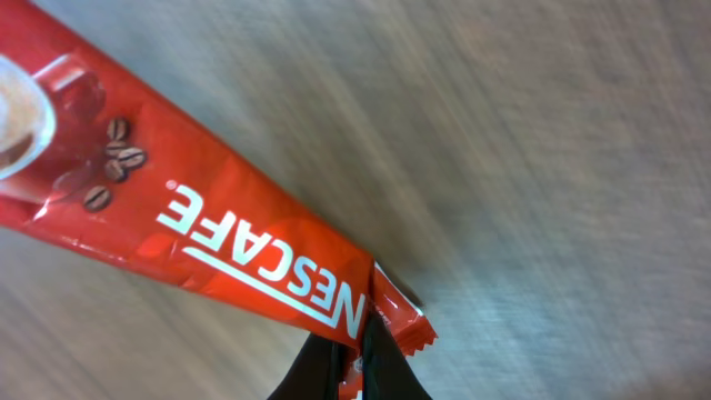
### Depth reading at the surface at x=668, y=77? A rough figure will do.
3 inches from the camera.

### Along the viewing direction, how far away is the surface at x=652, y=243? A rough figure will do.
Close to 4 inches.

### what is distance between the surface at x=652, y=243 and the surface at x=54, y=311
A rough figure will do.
Best guess: 7 inches.

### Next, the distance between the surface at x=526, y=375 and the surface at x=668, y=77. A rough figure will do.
It comes to 3 inches.

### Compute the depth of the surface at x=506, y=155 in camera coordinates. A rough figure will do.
3 inches.

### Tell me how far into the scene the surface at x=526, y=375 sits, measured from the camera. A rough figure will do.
Roughly 4 inches from the viewpoint.

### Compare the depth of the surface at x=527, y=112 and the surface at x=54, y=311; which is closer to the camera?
The surface at x=527, y=112 is closer.

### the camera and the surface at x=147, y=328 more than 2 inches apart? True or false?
true

